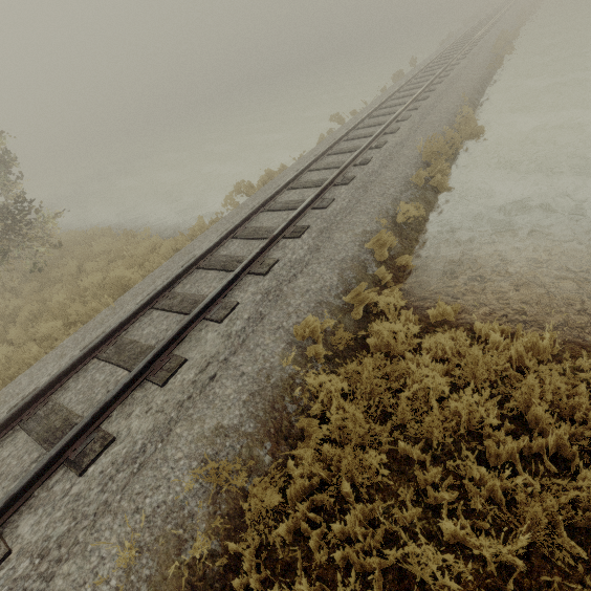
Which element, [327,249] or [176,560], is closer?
[176,560]

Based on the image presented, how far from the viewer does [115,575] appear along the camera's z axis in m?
3.14

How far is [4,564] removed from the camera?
3.31 m

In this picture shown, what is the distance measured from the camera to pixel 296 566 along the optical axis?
3.30 meters

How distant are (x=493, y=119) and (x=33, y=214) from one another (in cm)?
2933

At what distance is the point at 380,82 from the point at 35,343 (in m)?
33.0

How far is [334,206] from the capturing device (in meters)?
8.30

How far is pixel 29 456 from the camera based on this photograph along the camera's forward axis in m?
4.42

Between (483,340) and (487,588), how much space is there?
2.93 m

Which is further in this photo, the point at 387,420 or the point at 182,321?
the point at 182,321

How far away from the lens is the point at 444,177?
8.83 metres

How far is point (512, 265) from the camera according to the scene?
6083 mm

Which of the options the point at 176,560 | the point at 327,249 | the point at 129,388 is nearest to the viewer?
the point at 176,560

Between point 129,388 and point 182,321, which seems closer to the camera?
point 129,388

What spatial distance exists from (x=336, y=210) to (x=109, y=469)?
22.2 feet

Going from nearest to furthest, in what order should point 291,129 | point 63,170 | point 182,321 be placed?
1. point 182,321
2. point 291,129
3. point 63,170

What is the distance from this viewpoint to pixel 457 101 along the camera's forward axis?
1388cm

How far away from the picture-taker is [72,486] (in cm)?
384

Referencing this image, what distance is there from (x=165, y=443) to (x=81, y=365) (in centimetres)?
263

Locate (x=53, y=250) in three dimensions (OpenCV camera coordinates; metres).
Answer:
(-9.97, -1.83, 13.41)

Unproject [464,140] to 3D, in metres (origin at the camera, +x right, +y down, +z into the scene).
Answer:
(5.59, -5.13, 11.51)
